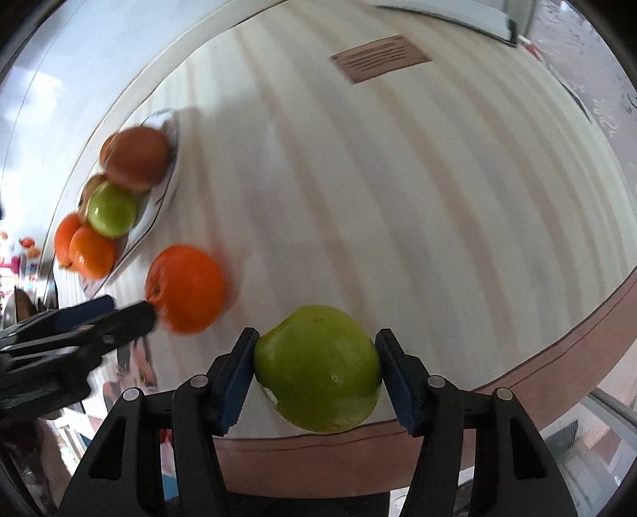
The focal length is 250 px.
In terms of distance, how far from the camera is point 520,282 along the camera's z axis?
0.364 ft

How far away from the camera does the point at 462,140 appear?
0.406ft

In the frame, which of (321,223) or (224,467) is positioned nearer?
(321,223)

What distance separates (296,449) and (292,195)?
0.19 meters

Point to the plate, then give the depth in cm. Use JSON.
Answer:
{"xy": [164, 199], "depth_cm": 16.5}

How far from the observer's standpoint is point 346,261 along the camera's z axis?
146mm

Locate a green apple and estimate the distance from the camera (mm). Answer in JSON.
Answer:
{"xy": [319, 367], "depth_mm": 83}

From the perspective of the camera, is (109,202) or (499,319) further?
(109,202)

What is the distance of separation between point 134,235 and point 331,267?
8.36 inches

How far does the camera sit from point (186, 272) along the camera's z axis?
13.3cm

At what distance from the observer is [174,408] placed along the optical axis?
55 mm

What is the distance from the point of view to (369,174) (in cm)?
14.3

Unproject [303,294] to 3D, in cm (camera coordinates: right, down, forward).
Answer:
(-0.8, 1.5, 15.3)

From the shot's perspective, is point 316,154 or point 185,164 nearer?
point 316,154

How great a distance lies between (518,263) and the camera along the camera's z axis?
11.2 centimetres

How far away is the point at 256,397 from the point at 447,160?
210 millimetres

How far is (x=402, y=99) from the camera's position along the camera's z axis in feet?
0.45

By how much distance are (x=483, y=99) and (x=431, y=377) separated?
18.8 cm

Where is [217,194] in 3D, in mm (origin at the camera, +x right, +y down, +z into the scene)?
(-80, -61, 180)
